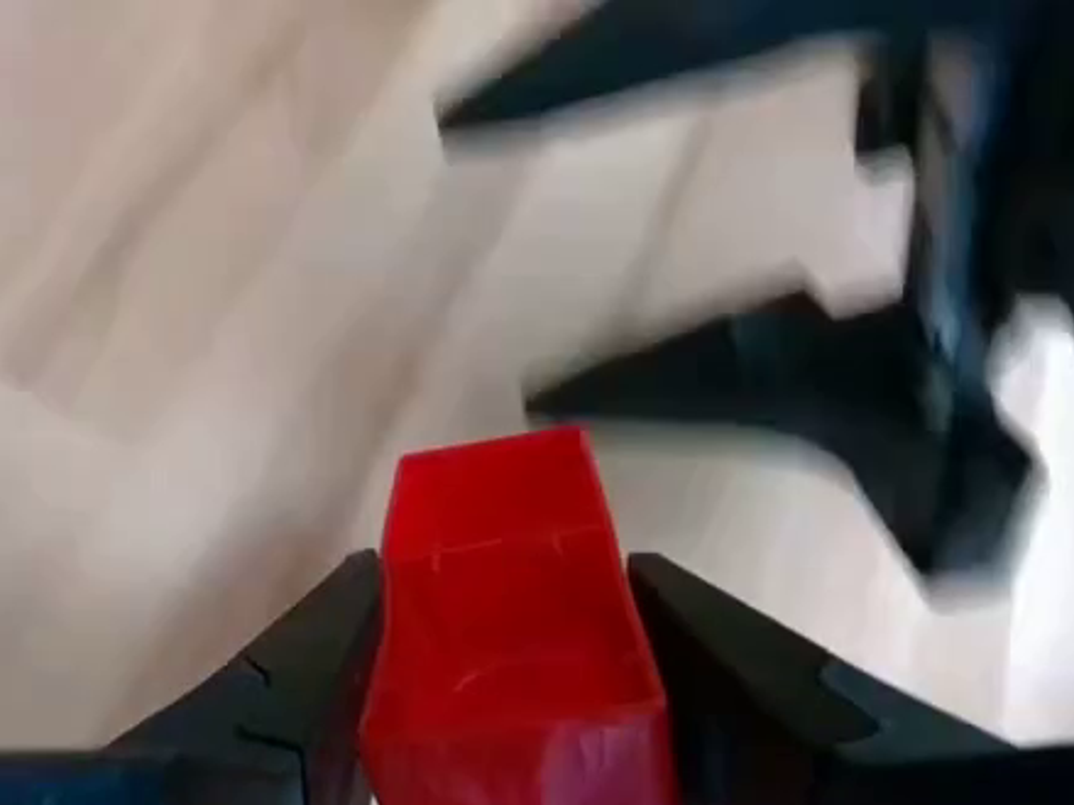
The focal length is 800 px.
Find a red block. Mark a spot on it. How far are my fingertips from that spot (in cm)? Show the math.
Where the fingertips would meet: at (508, 581), depth ≈ 10.9 cm
Red block: at (517, 759), depth ≈ 7.5 cm
Ahead = object depth − fingertip depth = 7.5 − 10.9 = -3.4 cm
Right of the fingertips ≈ -0.2 cm
Down from the fingertips ≈ 1.1 cm
Straight-line distance = √(ahead² + right² + down²) = √((-3.4)² + (-0.2)² + 1.1²) = 3.6 cm
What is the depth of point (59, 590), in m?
0.15
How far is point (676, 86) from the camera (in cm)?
12.1
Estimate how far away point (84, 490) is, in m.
0.16
